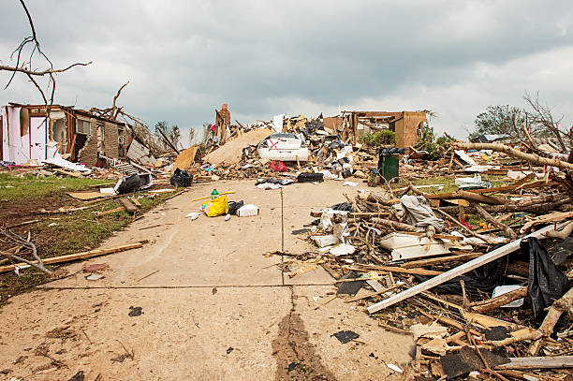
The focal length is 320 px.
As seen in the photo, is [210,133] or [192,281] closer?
[192,281]

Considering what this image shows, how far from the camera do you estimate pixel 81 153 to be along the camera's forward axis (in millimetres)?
19344

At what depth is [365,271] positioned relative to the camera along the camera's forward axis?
13.0ft

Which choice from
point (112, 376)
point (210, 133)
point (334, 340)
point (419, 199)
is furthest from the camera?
point (210, 133)

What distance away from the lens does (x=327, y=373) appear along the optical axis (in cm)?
226

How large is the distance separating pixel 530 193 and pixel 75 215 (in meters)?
9.44

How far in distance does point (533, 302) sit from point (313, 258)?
2.52m

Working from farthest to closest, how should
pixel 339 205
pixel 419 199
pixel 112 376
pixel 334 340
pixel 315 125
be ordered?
1. pixel 315 125
2. pixel 339 205
3. pixel 419 199
4. pixel 334 340
5. pixel 112 376

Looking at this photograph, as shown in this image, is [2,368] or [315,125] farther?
[315,125]

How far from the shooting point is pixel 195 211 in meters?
7.56

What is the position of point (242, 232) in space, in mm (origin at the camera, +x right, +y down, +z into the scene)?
(-805, 779, 5895)

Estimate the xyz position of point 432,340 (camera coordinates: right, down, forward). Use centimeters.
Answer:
(119, 122, 260)

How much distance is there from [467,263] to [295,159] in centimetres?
1152

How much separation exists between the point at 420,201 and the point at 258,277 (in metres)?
2.77

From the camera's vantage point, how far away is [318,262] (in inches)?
172

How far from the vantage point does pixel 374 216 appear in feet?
17.9

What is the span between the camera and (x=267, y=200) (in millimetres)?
8578

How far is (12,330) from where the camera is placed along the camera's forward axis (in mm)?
2768

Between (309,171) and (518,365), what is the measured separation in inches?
462

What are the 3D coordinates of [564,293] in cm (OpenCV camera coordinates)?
(237, 88, 272)

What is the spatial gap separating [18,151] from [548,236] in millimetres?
24825

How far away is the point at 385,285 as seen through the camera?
11.8ft
